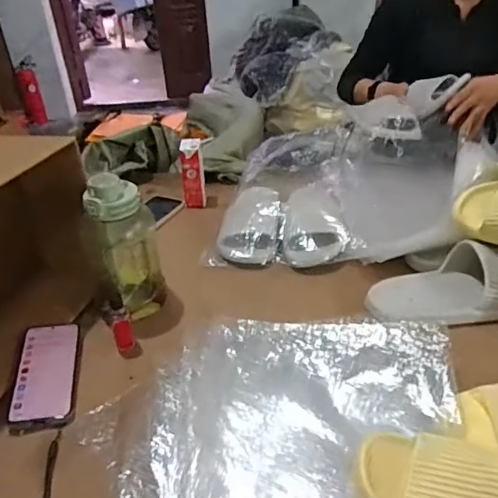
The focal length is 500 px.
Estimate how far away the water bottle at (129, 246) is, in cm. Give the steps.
Opposite edges: (101, 172), (149, 316)
True size across the line of sight ~ 22.0 cm
Size in pixels = sqrt((149 - 101)**2 + (316 - 172)**2) = 152 px
Distance from the camera = focal length * true size / size in pixels = 500 * 22.0 / 152 = 72.4 cm
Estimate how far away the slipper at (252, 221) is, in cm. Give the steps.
Opposite edges: (251, 186), (251, 265)
True size across the line of sight ~ 14.5 cm
Size in pixels = 265 - 186 = 79 px
Distance from the camera = focal length * true size / size in pixels = 500 * 14.5 / 79 = 91.8 cm
